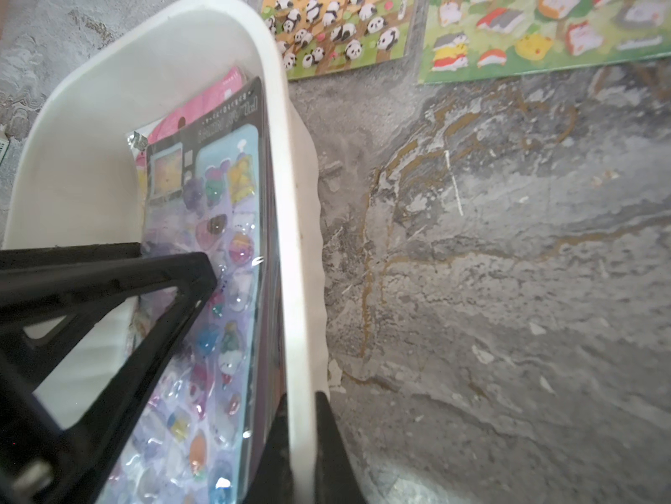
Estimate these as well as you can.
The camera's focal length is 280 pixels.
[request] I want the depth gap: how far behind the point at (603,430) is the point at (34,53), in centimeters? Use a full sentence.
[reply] The difference in camera distance, the point at (34,53) minus the point at (603,430), is 22 centimeters.
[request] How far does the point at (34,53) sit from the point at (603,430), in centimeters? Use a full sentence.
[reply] Measured in 3D, the distance from the point at (603,430) to the point at (34,53) is 58 centimeters.
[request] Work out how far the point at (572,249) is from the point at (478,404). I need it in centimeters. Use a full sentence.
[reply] In the real scene, the point at (572,249) and the point at (478,404) are separated by 6 centimeters, point to point.
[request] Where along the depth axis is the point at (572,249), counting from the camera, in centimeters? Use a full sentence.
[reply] In camera coordinates, the point at (572,249) has a depth of 11 centimeters.
